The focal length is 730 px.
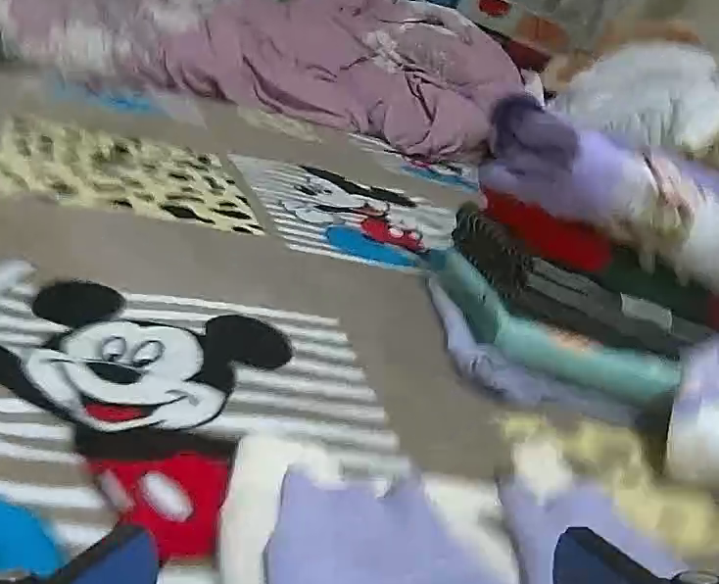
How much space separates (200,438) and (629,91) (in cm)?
111.4

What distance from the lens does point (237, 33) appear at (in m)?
1.30

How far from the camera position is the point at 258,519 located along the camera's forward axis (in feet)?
0.88

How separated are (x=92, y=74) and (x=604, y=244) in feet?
3.15

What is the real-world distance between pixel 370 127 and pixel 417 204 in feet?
1.52

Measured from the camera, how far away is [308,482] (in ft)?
0.93

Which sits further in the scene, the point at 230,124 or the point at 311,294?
the point at 230,124

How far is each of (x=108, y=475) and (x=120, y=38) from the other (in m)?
1.08

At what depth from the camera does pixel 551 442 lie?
1.459 ft

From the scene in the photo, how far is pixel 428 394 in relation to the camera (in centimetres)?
45.0

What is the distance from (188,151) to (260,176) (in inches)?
4.11

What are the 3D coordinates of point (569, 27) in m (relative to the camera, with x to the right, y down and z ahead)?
(0.548, -0.706, 1.786)

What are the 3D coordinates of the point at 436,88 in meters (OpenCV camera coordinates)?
(0.151, -0.404, 1.402)

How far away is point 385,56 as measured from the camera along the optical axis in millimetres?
1455

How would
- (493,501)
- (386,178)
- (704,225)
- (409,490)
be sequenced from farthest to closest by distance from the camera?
(386,178), (704,225), (493,501), (409,490)

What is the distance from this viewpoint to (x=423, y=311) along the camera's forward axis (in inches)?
23.14

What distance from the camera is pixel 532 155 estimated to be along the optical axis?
502 millimetres

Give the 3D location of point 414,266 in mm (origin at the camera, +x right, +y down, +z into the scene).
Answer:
(53, -25, 699)

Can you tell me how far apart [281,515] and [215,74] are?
1113 mm

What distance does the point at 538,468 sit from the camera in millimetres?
356

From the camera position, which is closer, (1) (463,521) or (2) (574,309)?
(1) (463,521)

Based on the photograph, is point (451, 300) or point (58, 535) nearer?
point (58, 535)

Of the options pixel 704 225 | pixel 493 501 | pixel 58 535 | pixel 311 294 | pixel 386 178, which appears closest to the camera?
pixel 58 535
